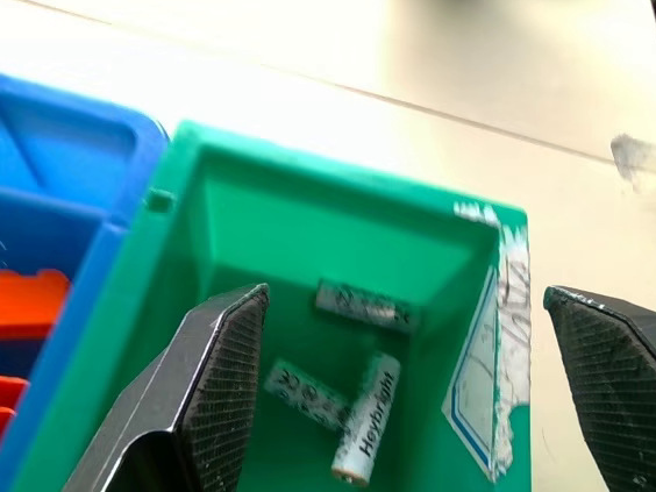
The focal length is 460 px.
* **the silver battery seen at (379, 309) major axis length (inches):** 2
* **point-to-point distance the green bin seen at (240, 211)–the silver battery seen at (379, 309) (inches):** 3
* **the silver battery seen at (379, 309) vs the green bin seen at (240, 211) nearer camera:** green bin
